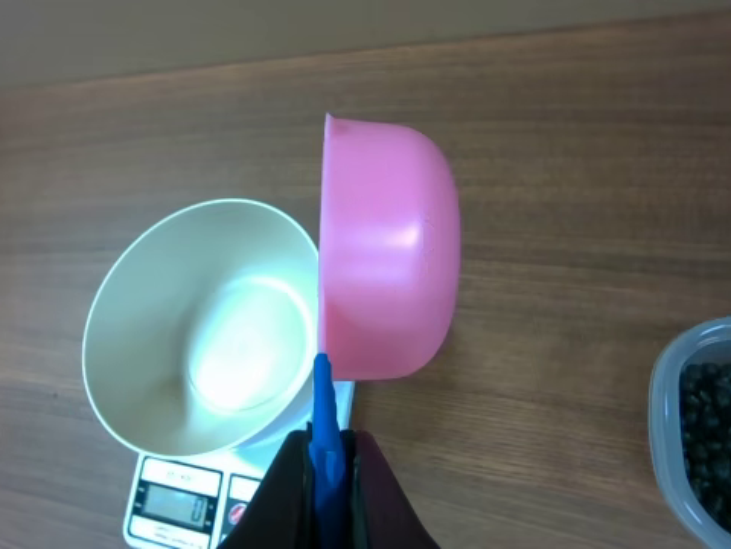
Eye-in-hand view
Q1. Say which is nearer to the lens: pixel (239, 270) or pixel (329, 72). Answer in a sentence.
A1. That would be pixel (239, 270).

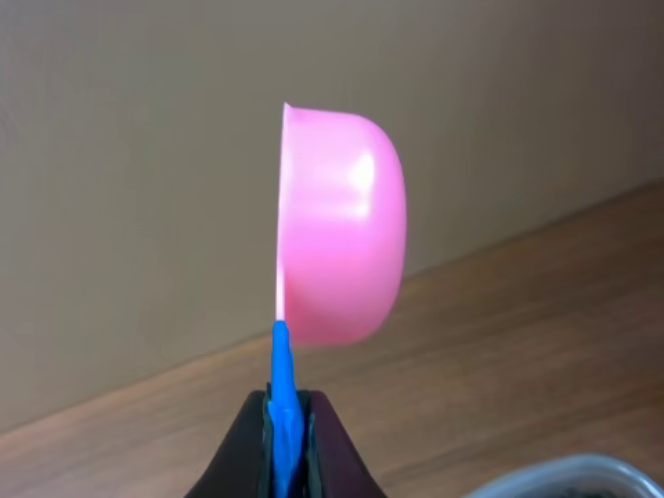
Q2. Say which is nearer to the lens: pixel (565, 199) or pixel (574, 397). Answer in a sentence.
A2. That would be pixel (574, 397).

